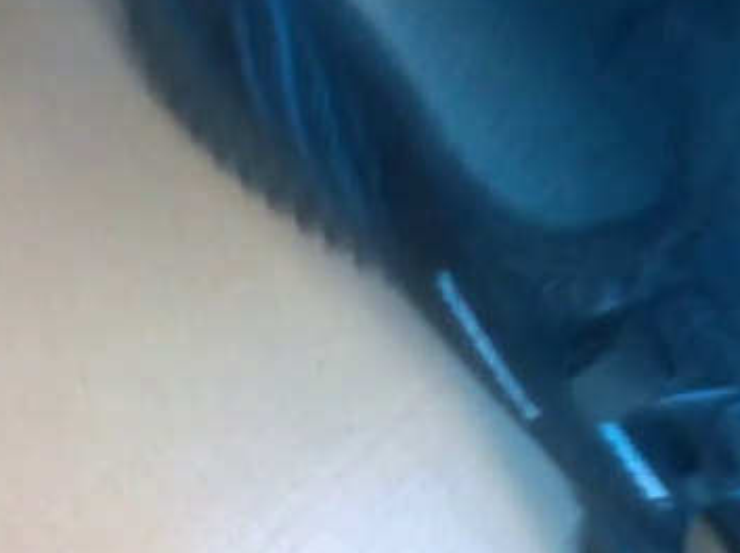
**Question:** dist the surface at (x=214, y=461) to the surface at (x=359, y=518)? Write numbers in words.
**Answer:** twenty-six millimetres

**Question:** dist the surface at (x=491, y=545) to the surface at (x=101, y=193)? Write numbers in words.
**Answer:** eighty-seven millimetres

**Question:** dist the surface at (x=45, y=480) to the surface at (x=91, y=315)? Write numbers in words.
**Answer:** twenty-nine millimetres

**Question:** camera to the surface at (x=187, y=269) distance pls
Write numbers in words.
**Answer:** two hundred nine millimetres

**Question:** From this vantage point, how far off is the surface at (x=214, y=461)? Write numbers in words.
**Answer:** two hundred seven millimetres

